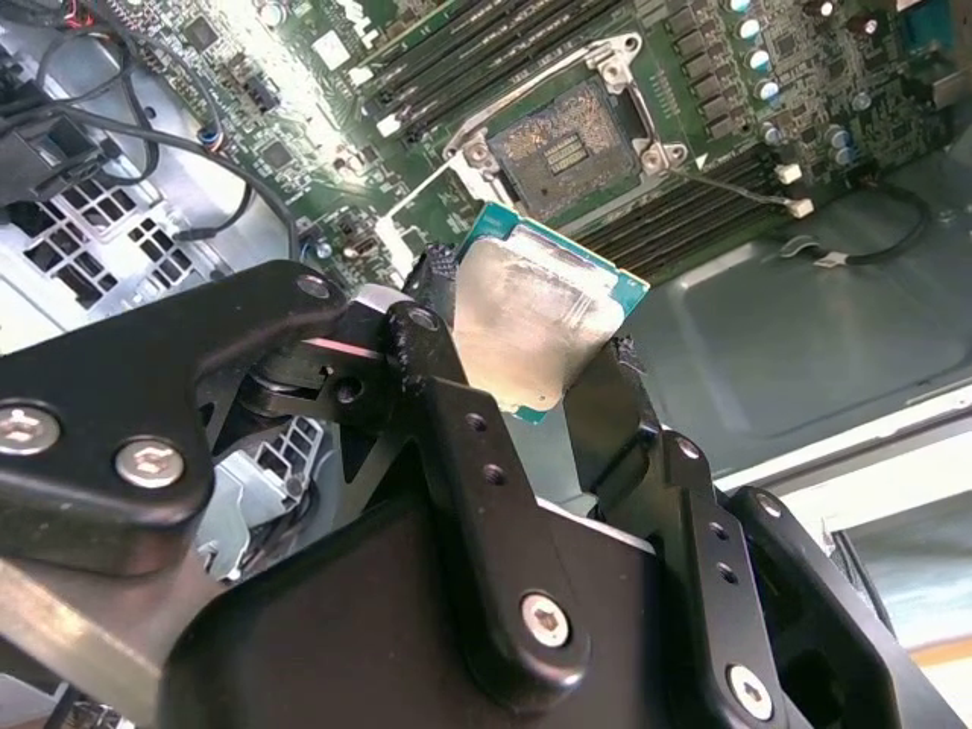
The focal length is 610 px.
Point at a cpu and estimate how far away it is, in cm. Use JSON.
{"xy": [535, 319], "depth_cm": 14.5}
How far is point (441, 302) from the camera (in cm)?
12.8
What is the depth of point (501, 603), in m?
0.061
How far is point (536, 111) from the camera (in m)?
0.278
